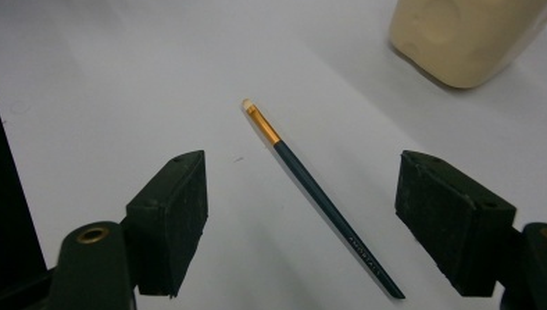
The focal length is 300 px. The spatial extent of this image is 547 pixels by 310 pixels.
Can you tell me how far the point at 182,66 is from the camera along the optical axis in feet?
0.78

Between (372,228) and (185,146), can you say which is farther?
(185,146)

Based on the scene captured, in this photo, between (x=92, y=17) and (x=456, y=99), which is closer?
(x=456, y=99)

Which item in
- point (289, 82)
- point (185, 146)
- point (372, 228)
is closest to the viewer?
point (372, 228)

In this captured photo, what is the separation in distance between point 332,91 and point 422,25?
0.07 metres

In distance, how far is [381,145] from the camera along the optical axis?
0.20 m

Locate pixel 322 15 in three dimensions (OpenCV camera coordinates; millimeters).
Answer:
(44, -124, 266)

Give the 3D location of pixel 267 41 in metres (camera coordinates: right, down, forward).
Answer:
(-0.005, -0.095, 0.251)

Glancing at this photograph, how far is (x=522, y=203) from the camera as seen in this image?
0.574 feet

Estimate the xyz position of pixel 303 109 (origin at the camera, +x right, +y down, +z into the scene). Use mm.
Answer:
(21, -33, 214)

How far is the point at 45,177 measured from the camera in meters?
0.19

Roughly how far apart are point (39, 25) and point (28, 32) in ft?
0.04

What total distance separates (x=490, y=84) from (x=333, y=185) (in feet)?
0.49

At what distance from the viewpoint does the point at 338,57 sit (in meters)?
0.24

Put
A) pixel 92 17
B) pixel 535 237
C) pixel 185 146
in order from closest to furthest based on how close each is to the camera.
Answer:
pixel 535 237
pixel 185 146
pixel 92 17

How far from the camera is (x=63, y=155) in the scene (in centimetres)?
19.8

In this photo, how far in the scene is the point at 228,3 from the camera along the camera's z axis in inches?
10.90

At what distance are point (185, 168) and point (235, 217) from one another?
95 mm

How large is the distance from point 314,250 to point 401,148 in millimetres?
89

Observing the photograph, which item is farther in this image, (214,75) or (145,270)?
(214,75)

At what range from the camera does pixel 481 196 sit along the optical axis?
0.217 feet

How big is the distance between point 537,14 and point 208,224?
216 mm

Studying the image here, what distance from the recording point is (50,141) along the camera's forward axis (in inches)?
8.00
